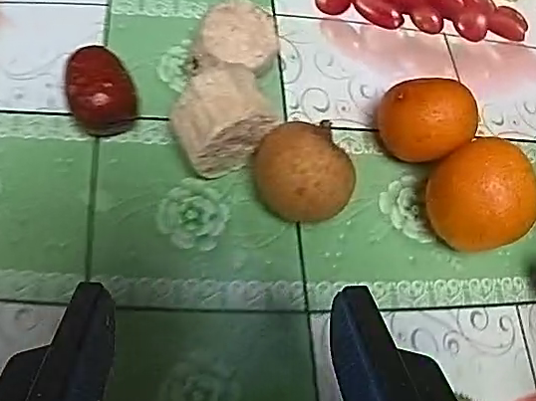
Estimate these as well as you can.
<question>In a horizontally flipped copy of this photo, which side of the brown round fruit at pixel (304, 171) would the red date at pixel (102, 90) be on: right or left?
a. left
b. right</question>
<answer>b</answer>
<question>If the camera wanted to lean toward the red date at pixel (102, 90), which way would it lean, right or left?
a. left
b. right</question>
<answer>a</answer>
